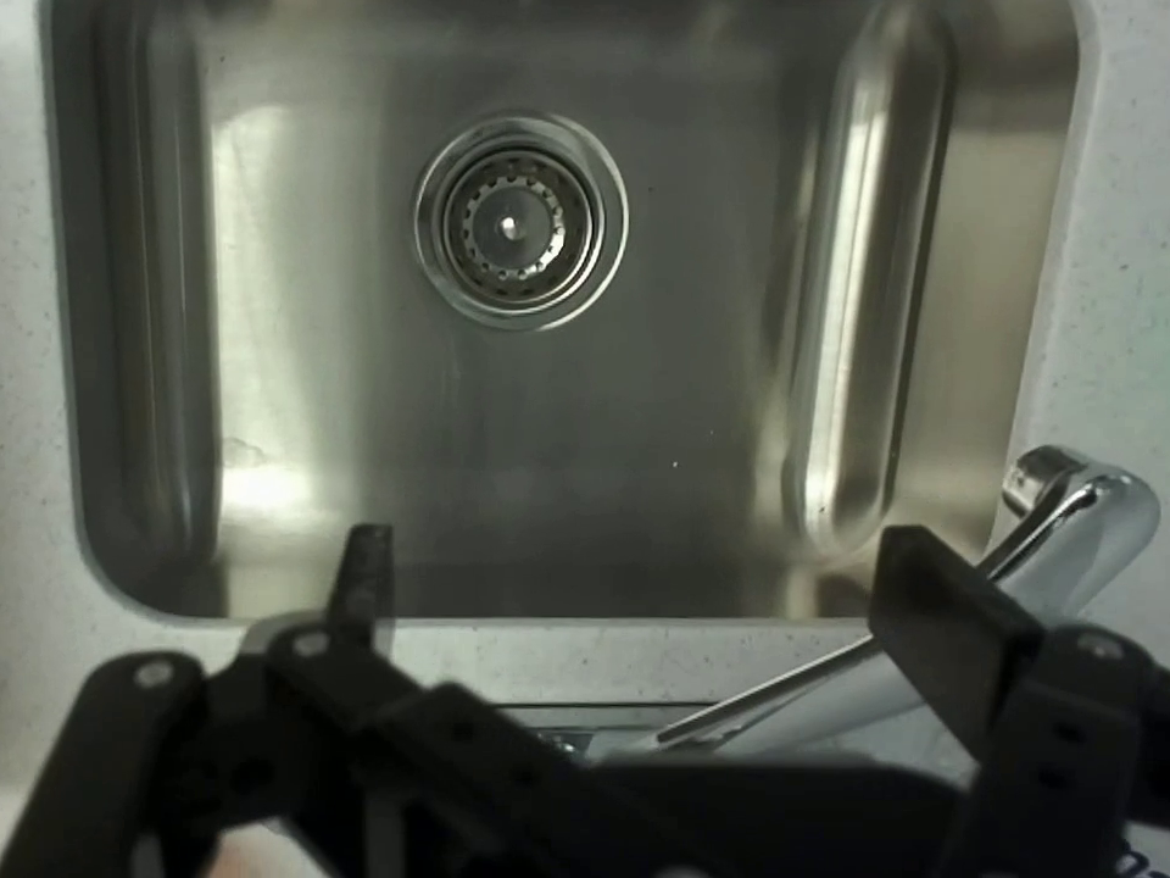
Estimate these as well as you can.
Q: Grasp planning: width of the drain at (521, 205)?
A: That'd be about 11.7 centimeters.
